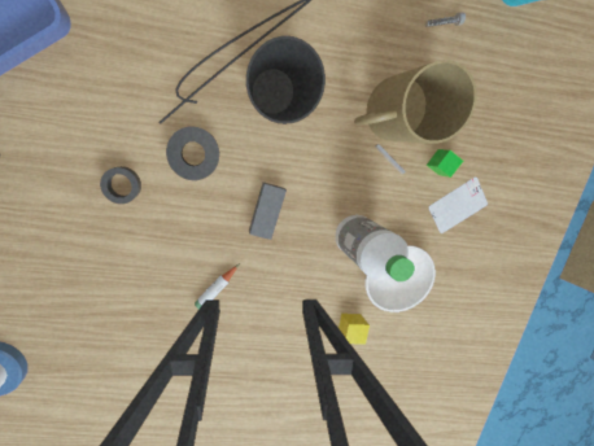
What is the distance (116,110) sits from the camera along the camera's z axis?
41.2 centimetres

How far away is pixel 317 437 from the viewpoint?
0.634m

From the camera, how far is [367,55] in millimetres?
472

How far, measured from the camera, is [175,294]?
0.495 metres

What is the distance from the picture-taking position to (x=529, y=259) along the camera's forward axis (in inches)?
24.68

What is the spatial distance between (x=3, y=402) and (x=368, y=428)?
2.154ft

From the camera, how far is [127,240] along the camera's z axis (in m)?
0.456

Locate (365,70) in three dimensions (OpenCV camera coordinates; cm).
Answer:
(8.6, -20.8, 47.6)

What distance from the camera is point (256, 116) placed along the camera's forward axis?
0.456 meters

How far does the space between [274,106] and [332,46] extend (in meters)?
0.109

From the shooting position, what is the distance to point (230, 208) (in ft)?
1.575

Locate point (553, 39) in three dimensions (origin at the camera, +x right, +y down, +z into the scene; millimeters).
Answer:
(352, -258, 528)
